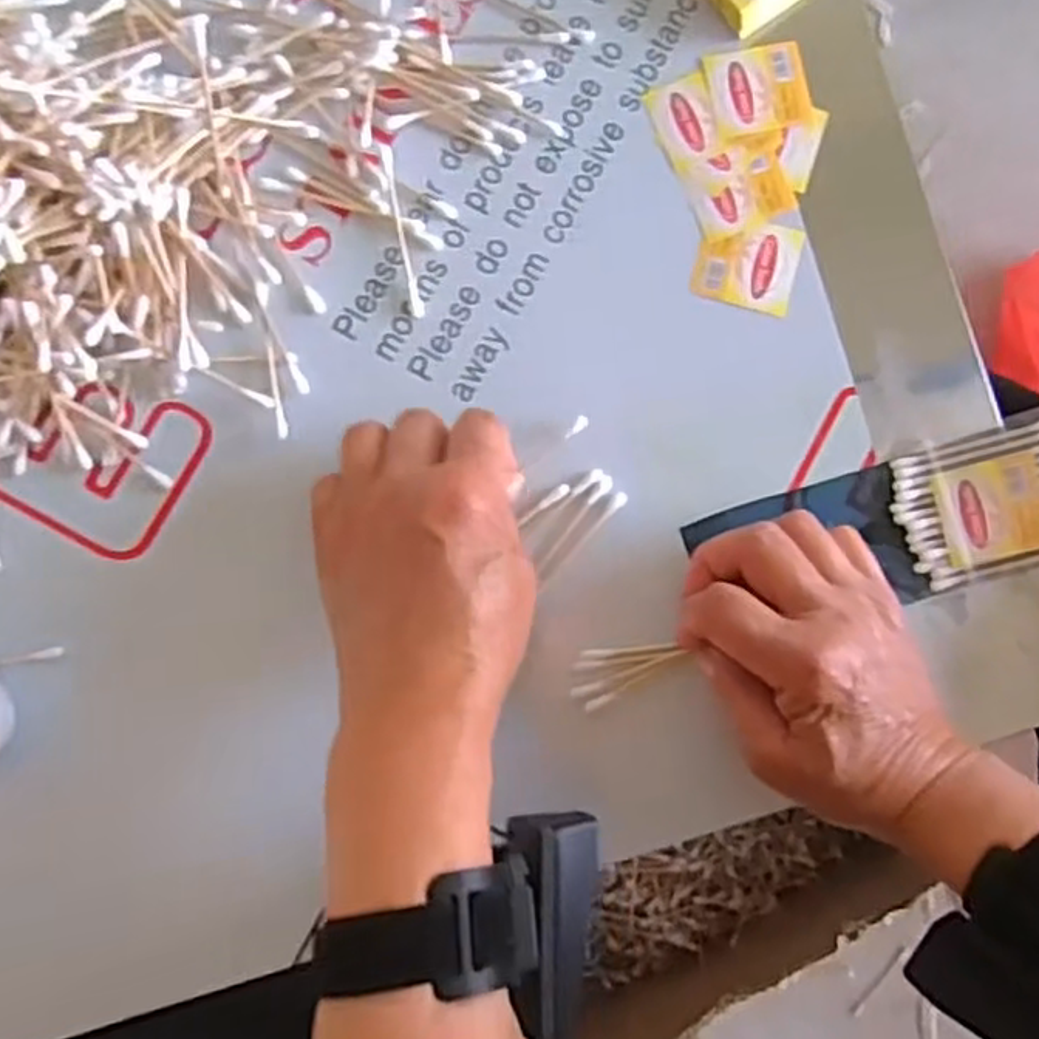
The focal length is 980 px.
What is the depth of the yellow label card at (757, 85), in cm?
43.8
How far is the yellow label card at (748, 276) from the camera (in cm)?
43.1
